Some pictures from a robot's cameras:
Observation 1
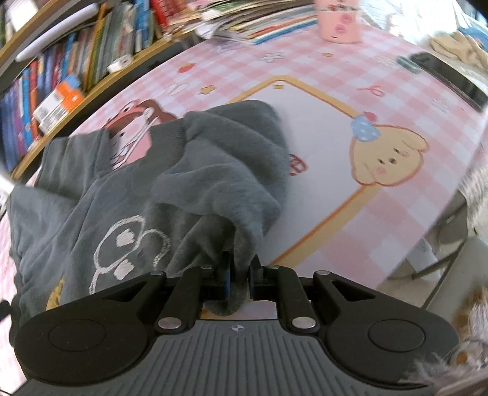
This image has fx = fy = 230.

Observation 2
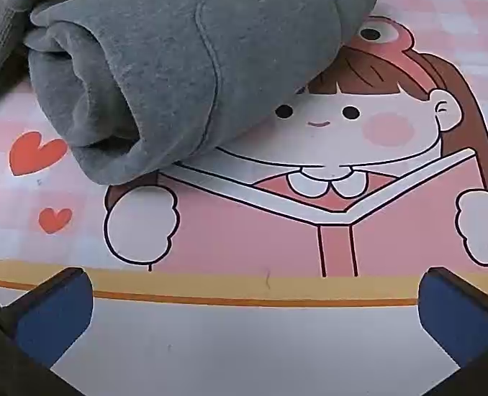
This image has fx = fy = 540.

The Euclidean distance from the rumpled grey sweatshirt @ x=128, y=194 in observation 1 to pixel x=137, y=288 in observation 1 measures 0.15 metres.
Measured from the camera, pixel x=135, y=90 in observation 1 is 0.42 metres away.
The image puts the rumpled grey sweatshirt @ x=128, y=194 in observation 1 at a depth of 0.21 metres.
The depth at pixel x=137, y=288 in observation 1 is 0.08 metres.
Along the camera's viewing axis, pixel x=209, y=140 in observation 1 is 0.19 metres out.
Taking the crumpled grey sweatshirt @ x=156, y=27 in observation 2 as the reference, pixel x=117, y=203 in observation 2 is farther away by 0.04 metres.
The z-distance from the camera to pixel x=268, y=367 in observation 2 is 0.20 metres.
